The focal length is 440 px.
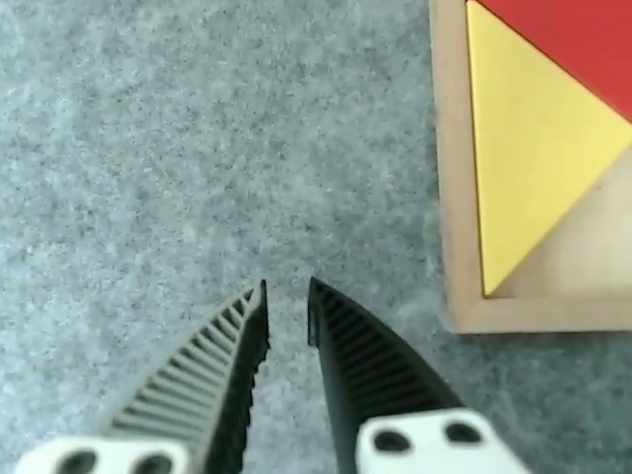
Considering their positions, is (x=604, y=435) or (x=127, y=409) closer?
(x=127, y=409)

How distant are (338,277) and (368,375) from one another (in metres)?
0.065

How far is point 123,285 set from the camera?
0.166 metres

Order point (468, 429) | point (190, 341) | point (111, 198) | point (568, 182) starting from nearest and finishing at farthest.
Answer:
point (468, 429), point (190, 341), point (568, 182), point (111, 198)

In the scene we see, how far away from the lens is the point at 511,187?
14.1 centimetres

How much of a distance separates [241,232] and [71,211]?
66 millimetres

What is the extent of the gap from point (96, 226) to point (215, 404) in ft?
0.363

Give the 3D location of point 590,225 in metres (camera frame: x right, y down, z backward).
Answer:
(0.090, -0.004, -0.145)

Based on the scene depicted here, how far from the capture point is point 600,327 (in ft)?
0.453

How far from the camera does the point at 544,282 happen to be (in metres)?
0.143

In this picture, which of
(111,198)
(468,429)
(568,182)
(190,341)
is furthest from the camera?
(111,198)

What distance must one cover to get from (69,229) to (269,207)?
77 mm

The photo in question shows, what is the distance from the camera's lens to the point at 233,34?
16.4 centimetres

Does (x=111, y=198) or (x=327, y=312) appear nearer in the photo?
(x=327, y=312)

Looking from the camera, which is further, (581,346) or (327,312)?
(581,346)

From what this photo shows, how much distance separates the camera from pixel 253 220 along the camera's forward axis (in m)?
0.161

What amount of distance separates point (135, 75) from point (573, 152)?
6.06 inches

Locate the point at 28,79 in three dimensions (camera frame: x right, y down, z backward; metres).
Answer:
(-0.110, -0.062, -0.173)

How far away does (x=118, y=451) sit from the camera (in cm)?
7.0

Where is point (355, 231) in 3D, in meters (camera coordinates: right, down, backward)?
(0.015, -0.002, -0.157)

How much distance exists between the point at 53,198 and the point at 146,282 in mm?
49

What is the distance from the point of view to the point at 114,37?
17.0 centimetres

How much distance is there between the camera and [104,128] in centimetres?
16.8
